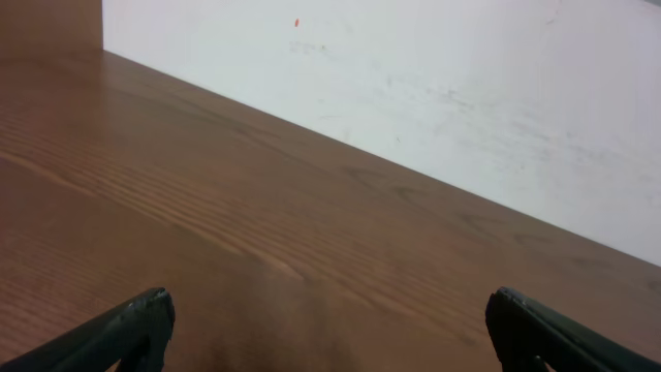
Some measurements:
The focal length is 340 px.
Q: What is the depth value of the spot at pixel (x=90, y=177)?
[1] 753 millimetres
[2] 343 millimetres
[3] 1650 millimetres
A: [2] 343 millimetres
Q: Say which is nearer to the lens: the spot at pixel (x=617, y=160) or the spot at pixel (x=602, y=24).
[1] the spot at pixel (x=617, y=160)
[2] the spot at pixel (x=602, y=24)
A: [2] the spot at pixel (x=602, y=24)
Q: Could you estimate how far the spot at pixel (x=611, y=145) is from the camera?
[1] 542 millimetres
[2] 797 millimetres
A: [1] 542 millimetres
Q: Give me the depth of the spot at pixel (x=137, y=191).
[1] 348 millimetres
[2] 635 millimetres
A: [1] 348 millimetres
